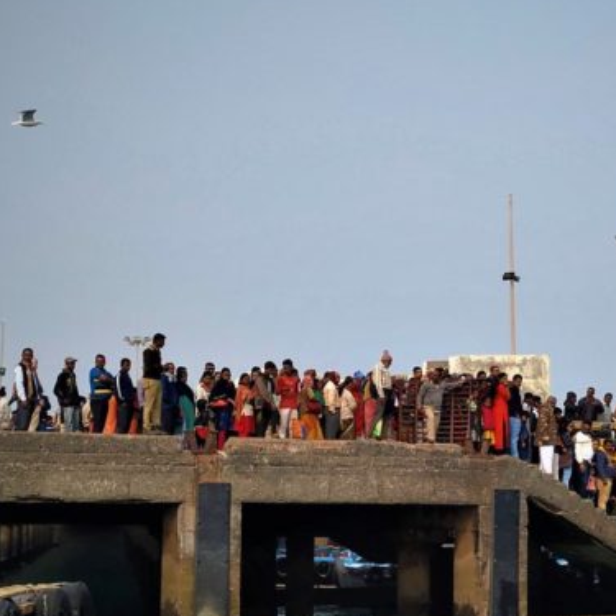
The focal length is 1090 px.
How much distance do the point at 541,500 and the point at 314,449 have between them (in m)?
3.97

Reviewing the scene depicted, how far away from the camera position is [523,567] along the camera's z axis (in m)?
17.2

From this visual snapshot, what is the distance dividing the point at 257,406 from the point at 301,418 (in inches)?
32.2

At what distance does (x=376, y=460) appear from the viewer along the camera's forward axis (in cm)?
1665

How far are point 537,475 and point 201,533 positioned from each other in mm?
5556

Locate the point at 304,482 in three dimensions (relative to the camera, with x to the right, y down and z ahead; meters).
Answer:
(-0.04, 2.61, 16.29)

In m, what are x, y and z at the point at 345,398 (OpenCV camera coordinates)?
(0.68, 1.62, 19.34)

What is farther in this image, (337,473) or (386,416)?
(386,416)

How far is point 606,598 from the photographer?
2199 cm

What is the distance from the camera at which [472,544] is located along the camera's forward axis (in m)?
17.3

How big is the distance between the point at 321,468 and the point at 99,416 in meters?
3.51

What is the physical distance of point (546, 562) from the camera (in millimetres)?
24020

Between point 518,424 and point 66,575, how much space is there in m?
17.4

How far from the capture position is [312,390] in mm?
19121

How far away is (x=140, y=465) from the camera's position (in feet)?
52.0

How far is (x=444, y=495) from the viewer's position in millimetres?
17022

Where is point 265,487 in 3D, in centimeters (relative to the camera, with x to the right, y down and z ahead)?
(-62, 266, 1615)

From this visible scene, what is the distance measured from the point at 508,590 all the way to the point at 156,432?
609 cm

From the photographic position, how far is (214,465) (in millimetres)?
16024
